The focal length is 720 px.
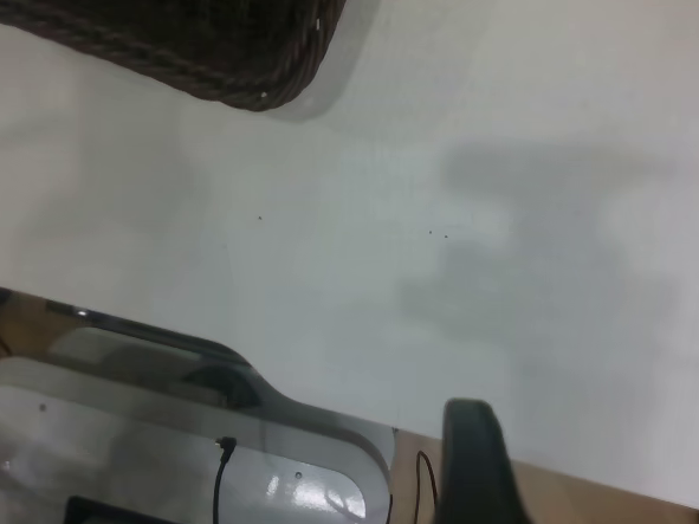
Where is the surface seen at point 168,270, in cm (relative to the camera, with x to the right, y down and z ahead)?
(-11.7, 0.5, 46.2)

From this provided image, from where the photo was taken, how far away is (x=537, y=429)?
0.450 m

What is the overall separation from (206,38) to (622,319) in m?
0.288

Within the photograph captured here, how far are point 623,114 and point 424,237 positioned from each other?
13.4 cm

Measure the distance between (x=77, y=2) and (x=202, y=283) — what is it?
0.587 feet

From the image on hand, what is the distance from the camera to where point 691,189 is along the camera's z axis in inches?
16.74

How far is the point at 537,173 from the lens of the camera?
43.3 centimetres

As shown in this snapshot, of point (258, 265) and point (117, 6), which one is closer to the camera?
point (117, 6)

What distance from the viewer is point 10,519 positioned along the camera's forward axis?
0.802 metres

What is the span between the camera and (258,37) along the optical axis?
382 mm

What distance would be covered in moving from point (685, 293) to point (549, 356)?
86 mm

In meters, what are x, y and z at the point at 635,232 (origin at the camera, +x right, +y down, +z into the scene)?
(0.168, -0.017, 0.431)

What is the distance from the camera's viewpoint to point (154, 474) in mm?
773

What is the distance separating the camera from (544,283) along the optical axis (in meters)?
0.439

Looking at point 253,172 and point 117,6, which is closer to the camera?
point 117,6

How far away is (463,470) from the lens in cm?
10.1

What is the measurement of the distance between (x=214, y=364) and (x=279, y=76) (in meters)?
0.639

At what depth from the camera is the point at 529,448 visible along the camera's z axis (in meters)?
0.451

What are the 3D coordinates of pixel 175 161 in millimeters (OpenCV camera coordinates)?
(-110, -63, 453)

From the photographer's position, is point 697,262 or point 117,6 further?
point 697,262

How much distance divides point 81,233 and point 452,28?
265mm
